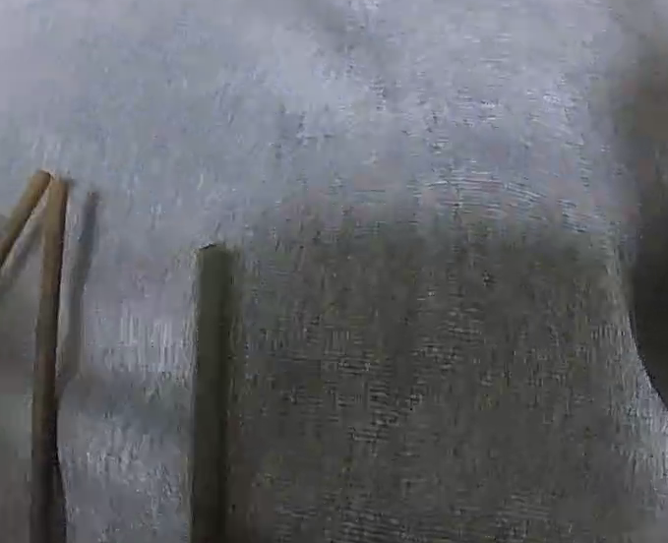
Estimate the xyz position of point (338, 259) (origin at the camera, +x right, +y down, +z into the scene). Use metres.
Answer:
(0.001, -0.003, 0.147)

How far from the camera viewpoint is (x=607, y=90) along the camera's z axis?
16.5 centimetres

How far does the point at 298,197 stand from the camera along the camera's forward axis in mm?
158

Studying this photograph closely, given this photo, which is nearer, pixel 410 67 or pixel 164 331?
pixel 164 331

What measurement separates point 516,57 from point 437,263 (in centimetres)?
8.0

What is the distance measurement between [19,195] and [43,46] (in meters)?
0.08

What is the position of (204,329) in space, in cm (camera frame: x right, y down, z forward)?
(-3.1, 1.4, 14.3)

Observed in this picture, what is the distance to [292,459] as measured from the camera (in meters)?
0.12

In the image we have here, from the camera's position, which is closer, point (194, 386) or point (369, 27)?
point (194, 386)

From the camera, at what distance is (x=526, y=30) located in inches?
7.07

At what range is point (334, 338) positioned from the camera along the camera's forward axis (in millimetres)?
138

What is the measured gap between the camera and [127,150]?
0.584ft

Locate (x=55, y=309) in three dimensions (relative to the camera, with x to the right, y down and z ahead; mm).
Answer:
(-75, 8, 154)

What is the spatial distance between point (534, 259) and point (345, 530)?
7.7 cm

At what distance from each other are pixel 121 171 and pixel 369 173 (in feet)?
0.24

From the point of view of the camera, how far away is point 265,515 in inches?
4.71

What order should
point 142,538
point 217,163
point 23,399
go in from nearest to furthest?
point 142,538 → point 23,399 → point 217,163

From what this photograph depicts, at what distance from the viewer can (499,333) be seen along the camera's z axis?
13.3 centimetres

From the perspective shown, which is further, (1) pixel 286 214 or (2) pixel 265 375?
(1) pixel 286 214

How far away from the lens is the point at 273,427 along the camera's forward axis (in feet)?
0.42

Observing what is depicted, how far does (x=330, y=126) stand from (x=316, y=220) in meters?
0.03

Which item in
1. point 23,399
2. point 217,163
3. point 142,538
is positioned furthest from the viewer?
point 217,163

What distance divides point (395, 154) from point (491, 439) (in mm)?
77
